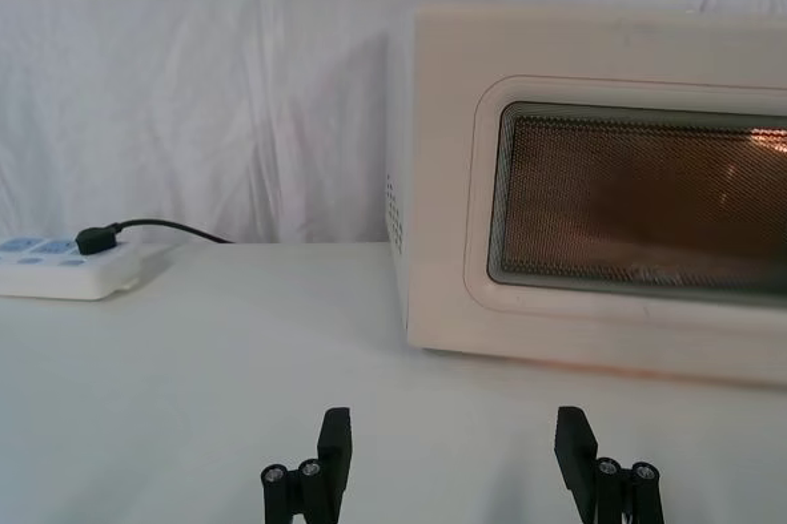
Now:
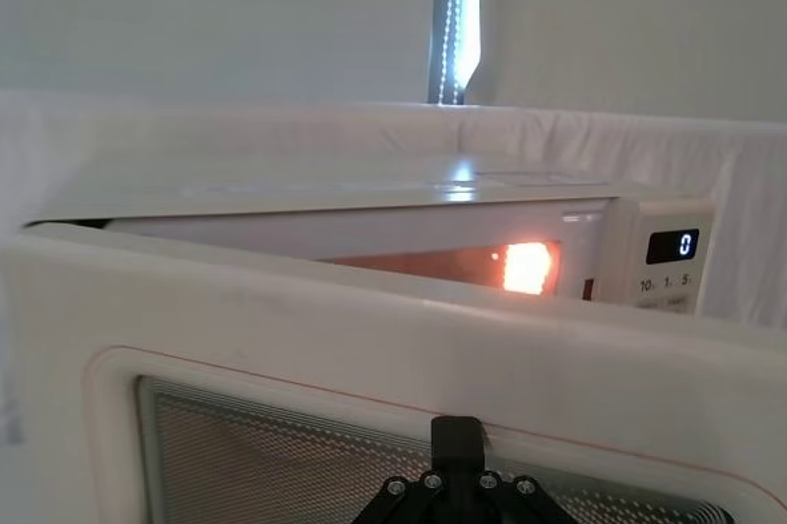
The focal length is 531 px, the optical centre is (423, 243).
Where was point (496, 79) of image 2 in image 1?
out of view
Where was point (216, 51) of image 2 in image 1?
out of view
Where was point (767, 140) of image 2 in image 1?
out of view
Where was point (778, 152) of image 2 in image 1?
out of view
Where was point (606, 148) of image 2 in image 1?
out of view
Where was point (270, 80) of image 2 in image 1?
out of view
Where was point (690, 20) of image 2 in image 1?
out of view
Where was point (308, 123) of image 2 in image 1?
out of view
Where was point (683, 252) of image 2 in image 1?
out of view
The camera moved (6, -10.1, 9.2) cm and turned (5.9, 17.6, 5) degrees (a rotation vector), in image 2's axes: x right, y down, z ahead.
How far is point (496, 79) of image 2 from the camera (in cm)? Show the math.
Match in image 1: out of view, so can't triangulate
Depth by eye ≈ 91.5 cm
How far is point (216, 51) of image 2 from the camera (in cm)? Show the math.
Match in image 1: out of view, so can't triangulate
Depth by eye ≈ 74.4 cm
